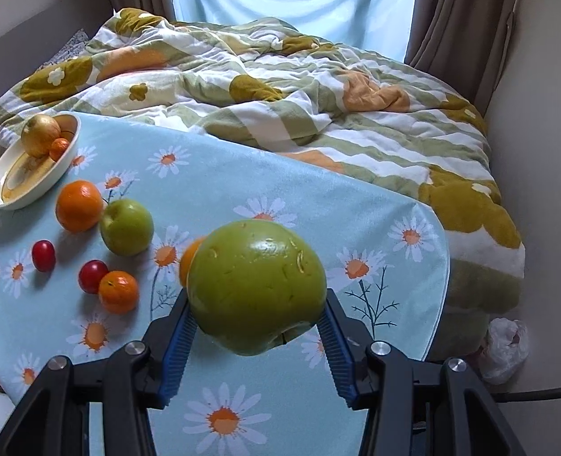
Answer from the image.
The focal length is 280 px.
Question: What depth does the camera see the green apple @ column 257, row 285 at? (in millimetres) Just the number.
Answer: 82

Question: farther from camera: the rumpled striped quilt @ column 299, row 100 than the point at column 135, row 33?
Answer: No.

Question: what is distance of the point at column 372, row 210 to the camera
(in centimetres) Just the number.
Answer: 27.7

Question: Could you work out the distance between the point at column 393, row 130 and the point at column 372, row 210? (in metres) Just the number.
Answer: 0.501

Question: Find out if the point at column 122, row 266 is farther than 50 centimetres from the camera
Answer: No.

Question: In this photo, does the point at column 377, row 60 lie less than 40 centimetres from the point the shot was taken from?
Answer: No.

